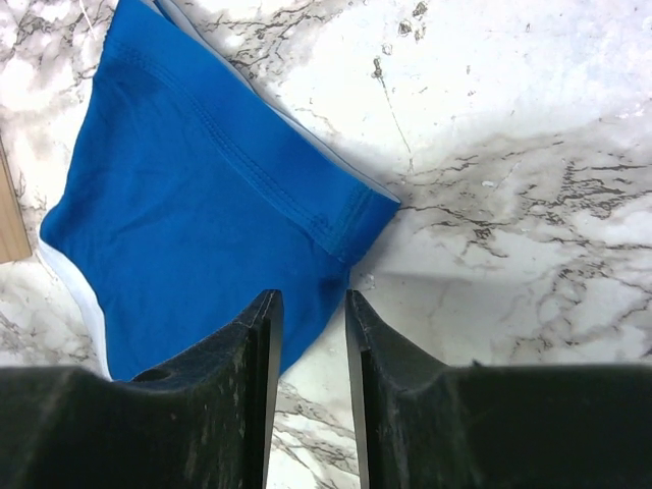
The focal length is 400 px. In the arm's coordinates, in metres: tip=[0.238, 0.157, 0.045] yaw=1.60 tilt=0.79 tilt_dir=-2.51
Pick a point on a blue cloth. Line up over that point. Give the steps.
Blue cloth: pixel (198, 204)
Where the gripper would land: (348, 278)
Offset right in the picture: about -0.083 m
Offset up in the picture: about 0.028 m
Picture right, in the arm's axes = (cos(yaw), sin(yaw)) = (cos(1.60), sin(1.60)) = (-0.029, 1.000)
Picture up, in the arm's axes = (-sin(yaw), cos(yaw)) = (-1.000, -0.029)
Move = offset right * picture right + offset up * picture up = -0.083 * (-0.029, 1.000) + 0.028 * (-1.000, -0.029) = (-0.026, -0.084) m
New position = tip + move = (0.238, 0.157) + (-0.026, -0.084) = (0.212, 0.073) m
Distance to move = sqrt((-0.026)^2 + (-0.084)^2) = 0.088 m
Lined up before the move (within 0.02 m)? 0.088 >= 0.02, so no
